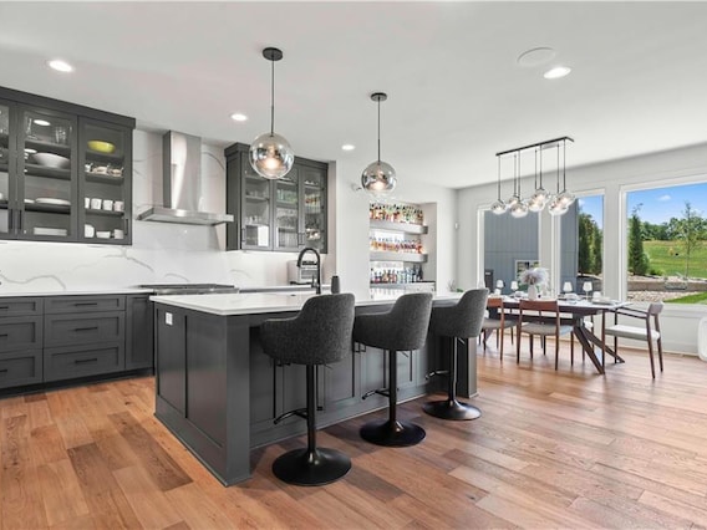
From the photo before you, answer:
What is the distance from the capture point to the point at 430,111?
416cm

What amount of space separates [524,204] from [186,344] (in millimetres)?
4286

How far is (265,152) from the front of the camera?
2853 mm

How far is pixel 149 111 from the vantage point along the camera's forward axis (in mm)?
4121

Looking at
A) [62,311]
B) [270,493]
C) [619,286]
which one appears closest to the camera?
[270,493]

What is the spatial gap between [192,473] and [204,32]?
8.75 ft

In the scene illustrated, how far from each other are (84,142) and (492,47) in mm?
3759

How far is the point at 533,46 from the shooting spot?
295 centimetres

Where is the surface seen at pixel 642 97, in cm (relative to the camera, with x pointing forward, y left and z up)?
(386, -261, 151)

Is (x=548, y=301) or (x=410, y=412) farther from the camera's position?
(x=548, y=301)

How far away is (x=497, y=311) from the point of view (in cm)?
557

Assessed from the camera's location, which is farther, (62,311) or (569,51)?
(62,311)

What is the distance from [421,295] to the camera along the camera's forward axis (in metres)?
2.60

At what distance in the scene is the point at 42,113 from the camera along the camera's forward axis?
383cm

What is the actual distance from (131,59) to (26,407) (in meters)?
2.77

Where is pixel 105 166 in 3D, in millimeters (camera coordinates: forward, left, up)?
(4315, 2556, 1018)

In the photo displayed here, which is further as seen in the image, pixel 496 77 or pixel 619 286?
pixel 619 286

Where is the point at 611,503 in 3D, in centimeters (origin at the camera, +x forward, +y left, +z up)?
(199, -120, -111)

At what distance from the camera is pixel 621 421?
3.07m

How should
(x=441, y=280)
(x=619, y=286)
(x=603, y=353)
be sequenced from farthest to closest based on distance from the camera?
1. (x=441, y=280)
2. (x=619, y=286)
3. (x=603, y=353)

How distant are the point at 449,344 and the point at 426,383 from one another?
0.56 metres

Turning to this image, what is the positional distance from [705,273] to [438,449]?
16.9 ft

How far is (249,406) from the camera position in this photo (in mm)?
2312
